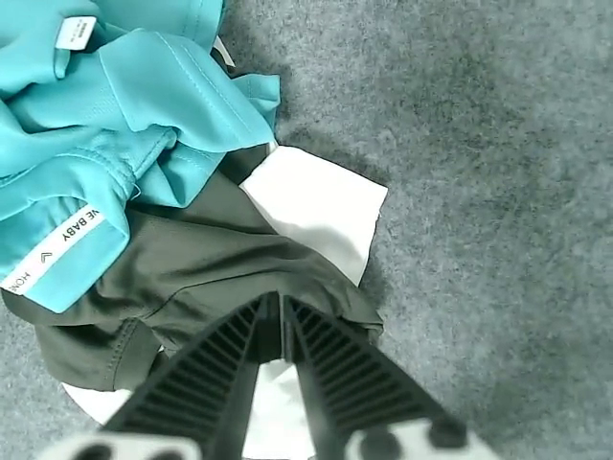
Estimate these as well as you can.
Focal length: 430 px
Estimate the real-world distance between the teal shirt near (x=145, y=96) and point (x=455, y=34).
A) 3.3 inches B) 6.7 inches C) 13.8 inches
B) 6.7 inches
Is the teal shirt near (x=145, y=96) less than 3 inches away from where the picture was taken?
A) No B) Yes
A) No
Not the pixel distance, the real one: how far is the dark shirt near (x=221, y=260) from the white shirt near (x=316, y=205)?
A) 2.3 inches B) 4.0 inches C) 1.4 inches D) 0.8 inches
A) 2.3 inches
Guess how far the white shirt near (x=316, y=205) is from the lens.
A) 9.4 inches B) 15.3 inches
A) 9.4 inches
How far from the camera would you say point (x=241, y=275) is?
A) 18.3 inches B) 8.6 inches C) 12.5 inches
B) 8.6 inches
Distance of point (x=554, y=246) from the lens?
A) 4.9 inches B) 9.7 inches C) 2.5 inches D) 1.3 inches
B) 9.7 inches
